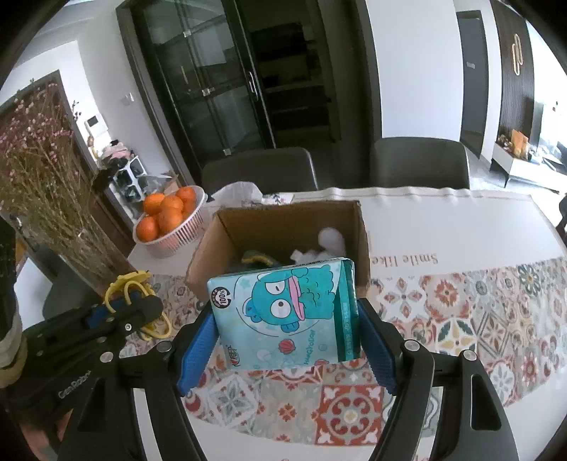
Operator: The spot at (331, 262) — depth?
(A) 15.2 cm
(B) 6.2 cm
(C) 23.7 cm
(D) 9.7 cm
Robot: D
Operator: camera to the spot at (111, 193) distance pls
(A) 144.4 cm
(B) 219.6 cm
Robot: A
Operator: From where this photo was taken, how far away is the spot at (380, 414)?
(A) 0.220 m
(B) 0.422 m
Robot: A
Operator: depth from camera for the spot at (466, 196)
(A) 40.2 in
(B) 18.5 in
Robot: B
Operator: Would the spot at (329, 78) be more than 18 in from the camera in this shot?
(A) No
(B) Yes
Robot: B
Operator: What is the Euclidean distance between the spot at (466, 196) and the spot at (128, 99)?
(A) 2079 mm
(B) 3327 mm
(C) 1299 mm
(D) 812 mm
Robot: A
